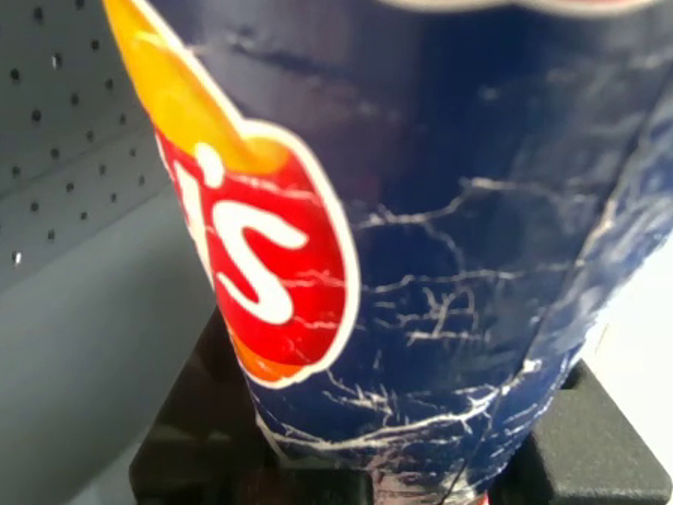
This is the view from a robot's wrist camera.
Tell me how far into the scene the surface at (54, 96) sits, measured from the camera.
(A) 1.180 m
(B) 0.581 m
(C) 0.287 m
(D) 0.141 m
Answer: (C) 0.287 m
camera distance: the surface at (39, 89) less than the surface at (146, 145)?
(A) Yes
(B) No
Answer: (A) Yes
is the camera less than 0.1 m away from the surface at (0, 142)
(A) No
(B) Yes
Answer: (A) No
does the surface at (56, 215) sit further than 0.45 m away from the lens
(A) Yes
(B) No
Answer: (B) No
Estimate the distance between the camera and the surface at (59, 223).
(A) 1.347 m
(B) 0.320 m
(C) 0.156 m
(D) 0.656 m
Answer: (B) 0.320 m
